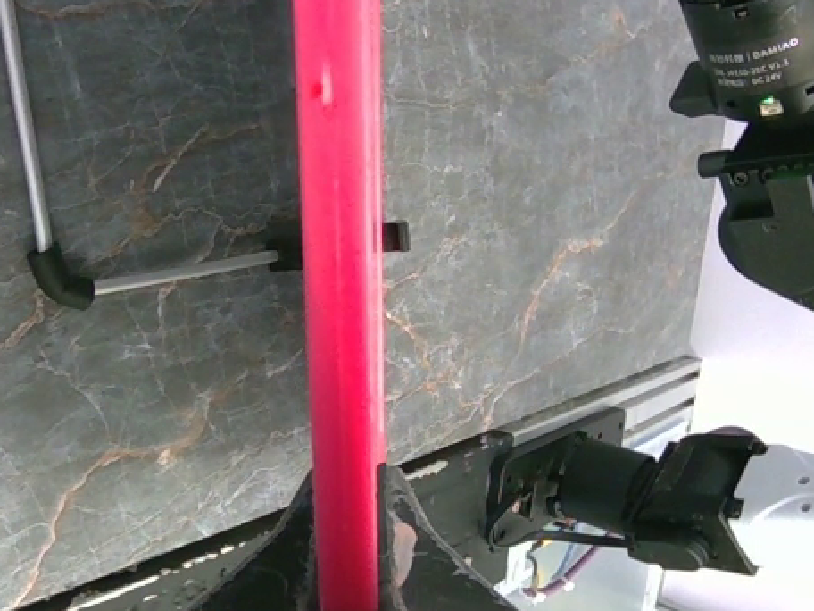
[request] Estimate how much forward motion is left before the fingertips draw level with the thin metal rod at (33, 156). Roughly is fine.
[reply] Approx. 5 in.
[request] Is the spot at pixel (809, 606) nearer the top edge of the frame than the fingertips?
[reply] No.
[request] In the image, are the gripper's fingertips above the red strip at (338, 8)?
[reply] No.
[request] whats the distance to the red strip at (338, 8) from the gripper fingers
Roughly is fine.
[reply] Close to 4 in.
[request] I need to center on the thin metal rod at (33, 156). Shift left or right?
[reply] Easy: left.
